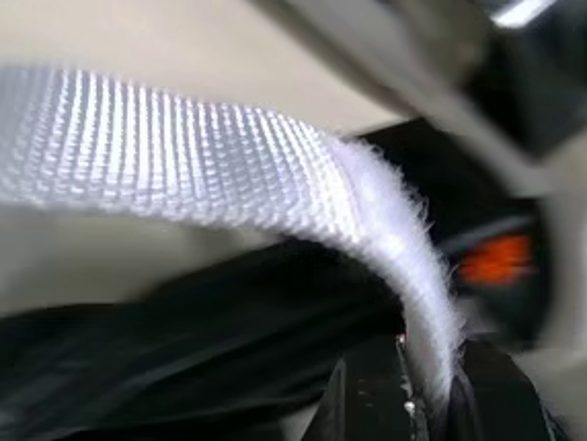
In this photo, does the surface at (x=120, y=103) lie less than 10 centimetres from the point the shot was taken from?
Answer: Yes.
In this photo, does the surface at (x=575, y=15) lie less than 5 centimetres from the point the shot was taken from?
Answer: No.
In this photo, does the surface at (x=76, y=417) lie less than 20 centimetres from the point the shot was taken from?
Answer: Yes.
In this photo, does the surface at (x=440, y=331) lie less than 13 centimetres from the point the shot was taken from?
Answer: Yes.
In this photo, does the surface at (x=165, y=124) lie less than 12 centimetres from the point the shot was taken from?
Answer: Yes.
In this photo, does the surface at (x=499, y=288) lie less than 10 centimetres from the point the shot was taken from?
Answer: No.
